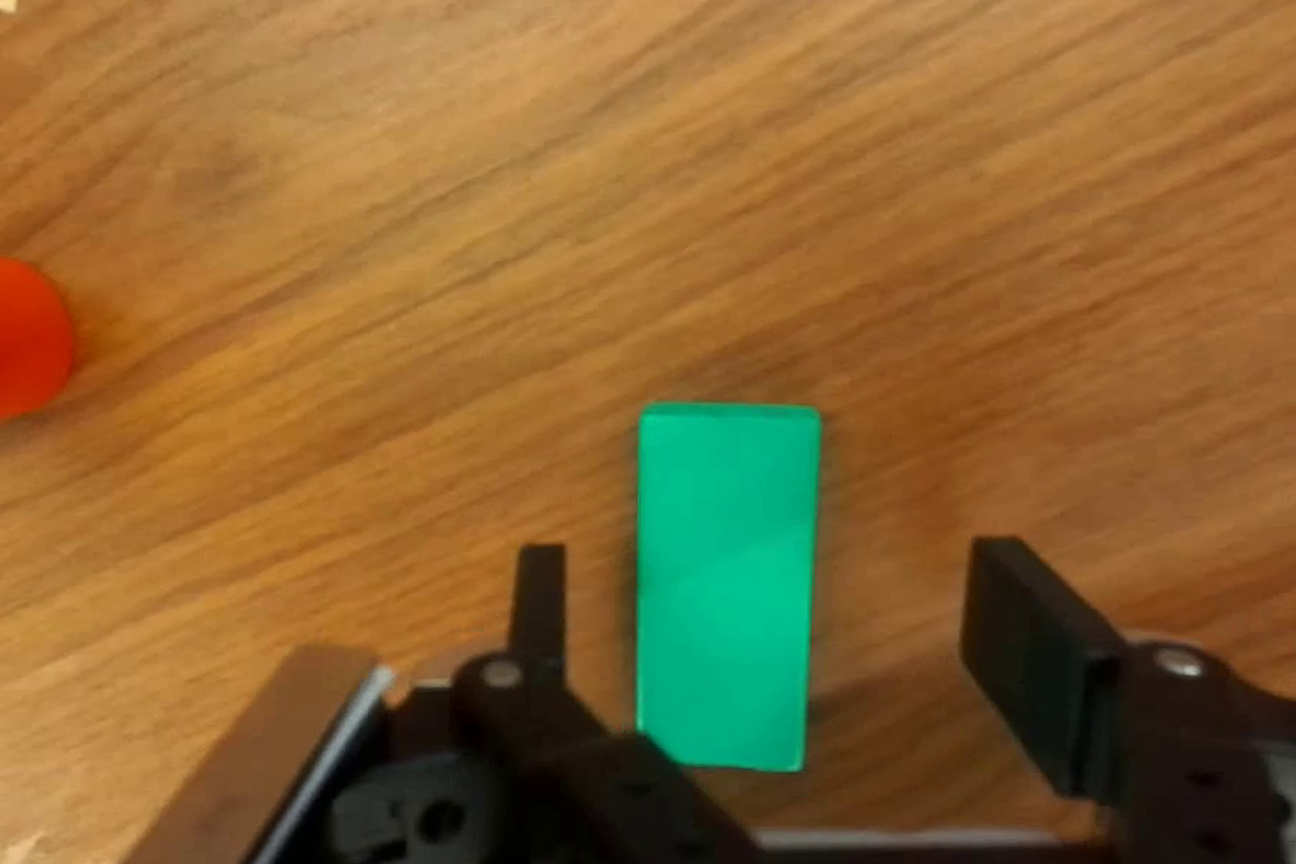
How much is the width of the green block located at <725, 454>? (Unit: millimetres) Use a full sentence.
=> The physical width of the green block located at <725, 454> comes out to 27 millimetres.
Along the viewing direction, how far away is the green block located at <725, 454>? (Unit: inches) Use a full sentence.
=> The camera is separated from the green block located at <725, 454> by 6.4 inches.
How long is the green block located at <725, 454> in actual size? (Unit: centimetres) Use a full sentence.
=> The actual length of the green block located at <725, 454> is close to 5.8 centimetres.
